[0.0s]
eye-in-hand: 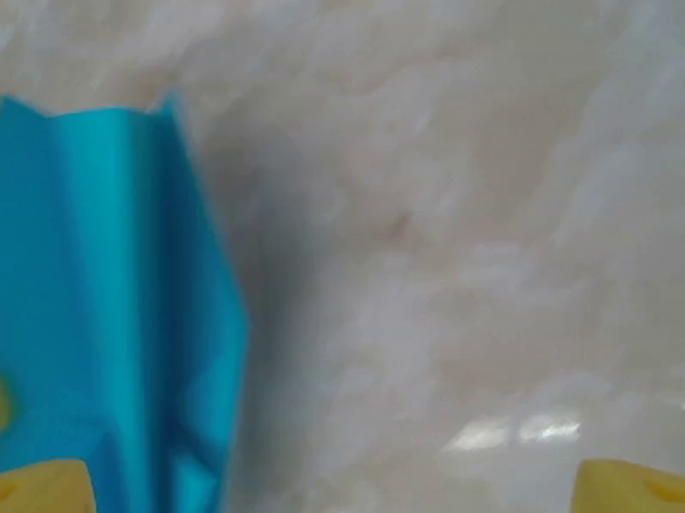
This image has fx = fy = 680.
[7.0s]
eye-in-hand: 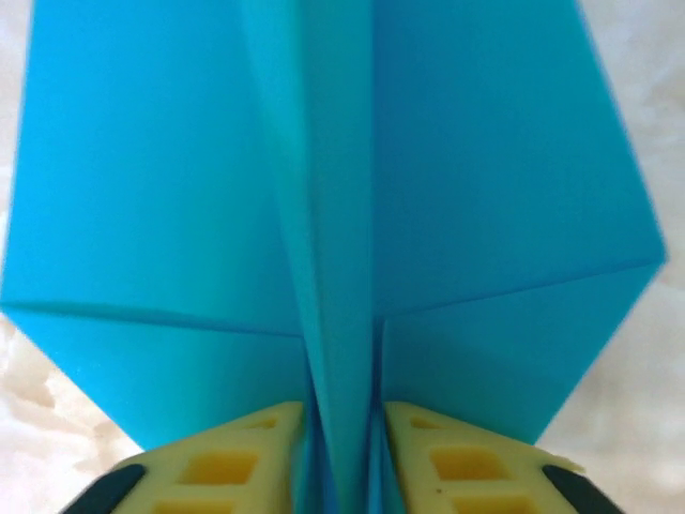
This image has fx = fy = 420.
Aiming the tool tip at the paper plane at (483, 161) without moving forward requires 2.7 cm to the right and 5.4 cm up.
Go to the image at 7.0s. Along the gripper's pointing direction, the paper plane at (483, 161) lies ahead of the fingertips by 1.5 cm.
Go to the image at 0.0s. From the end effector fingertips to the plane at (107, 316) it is 11.2 cm.
